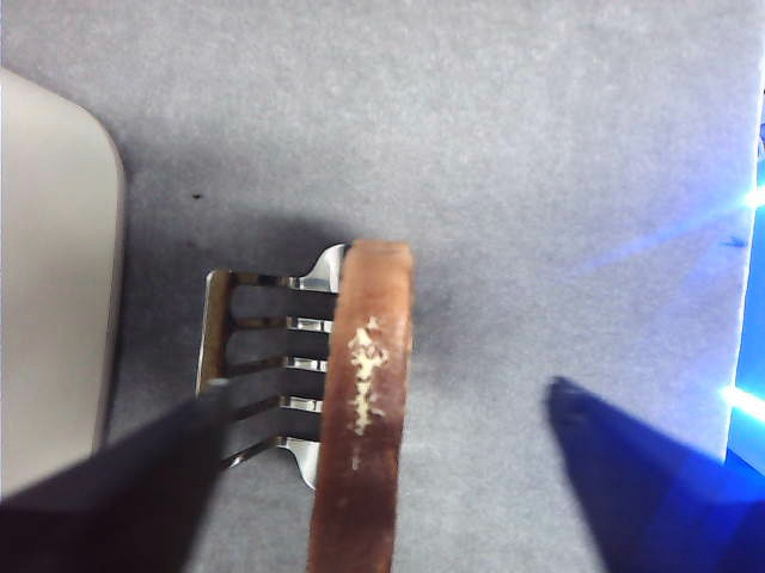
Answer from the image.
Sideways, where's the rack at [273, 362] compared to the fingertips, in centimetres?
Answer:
5.8 cm to the left
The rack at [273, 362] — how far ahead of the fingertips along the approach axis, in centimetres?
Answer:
approximately 12.0 cm
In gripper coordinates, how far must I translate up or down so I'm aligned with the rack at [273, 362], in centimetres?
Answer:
5.5 cm down
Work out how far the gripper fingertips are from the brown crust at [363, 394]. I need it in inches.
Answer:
approximately 0.9 in
